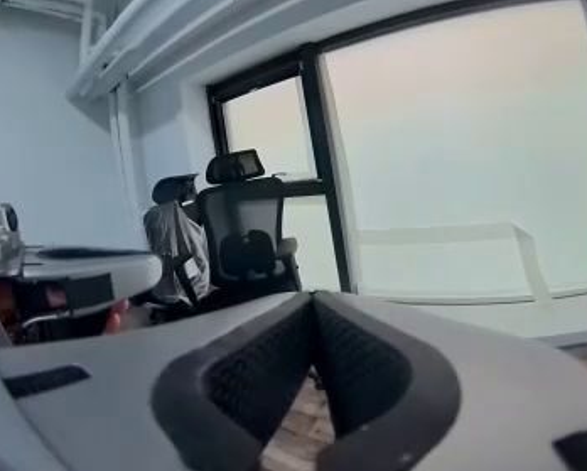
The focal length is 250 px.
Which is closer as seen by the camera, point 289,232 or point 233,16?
point 233,16

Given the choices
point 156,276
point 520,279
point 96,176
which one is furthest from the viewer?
point 96,176

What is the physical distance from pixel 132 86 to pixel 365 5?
6.932 ft

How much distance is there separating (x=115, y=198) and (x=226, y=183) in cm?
151.7

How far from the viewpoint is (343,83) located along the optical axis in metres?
1.31

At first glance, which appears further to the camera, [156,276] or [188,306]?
[188,306]

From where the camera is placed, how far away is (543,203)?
996 mm

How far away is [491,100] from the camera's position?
94.9 centimetres

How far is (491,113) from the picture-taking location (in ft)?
3.20

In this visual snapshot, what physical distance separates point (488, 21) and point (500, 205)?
0.99 m

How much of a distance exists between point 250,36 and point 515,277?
6.852 feet

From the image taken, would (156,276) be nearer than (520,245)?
Yes

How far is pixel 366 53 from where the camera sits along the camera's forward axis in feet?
3.84

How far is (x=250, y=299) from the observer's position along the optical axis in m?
1.32

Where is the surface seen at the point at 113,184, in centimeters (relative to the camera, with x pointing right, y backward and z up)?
(-173.0, -215.9, 39.6)

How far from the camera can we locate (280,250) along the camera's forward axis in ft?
3.41

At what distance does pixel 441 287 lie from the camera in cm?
145.2

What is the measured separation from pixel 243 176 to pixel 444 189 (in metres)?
1.14

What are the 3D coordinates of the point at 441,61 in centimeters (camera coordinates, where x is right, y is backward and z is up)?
(78.8, -99.7, 87.5)

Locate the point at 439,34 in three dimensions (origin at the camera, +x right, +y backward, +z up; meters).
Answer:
(0.783, -0.938, 1.020)

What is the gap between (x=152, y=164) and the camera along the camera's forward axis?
2037 millimetres

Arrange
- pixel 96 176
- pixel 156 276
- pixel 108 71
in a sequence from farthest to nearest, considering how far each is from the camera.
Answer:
1. pixel 96 176
2. pixel 108 71
3. pixel 156 276

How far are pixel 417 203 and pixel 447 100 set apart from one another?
0.60 metres
